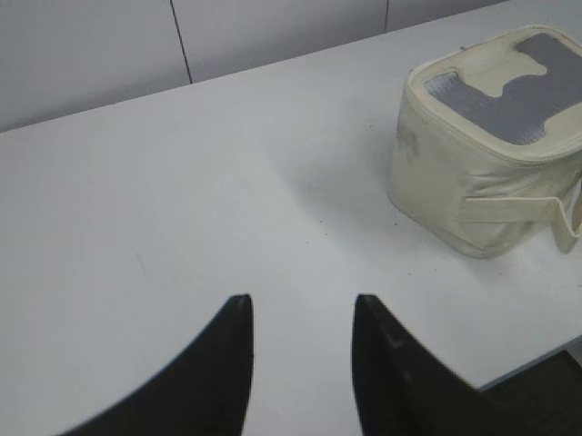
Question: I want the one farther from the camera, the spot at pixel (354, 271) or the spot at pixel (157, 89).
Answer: spot at pixel (157, 89)

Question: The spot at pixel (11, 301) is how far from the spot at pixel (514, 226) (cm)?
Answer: 49.5

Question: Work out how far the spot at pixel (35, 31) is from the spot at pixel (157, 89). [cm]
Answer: 18.2

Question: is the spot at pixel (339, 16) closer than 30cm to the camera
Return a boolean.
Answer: false

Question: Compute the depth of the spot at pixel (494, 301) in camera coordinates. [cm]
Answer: 41.2

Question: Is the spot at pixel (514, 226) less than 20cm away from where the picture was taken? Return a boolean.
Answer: false

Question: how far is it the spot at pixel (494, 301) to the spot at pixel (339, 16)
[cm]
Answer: 56.3

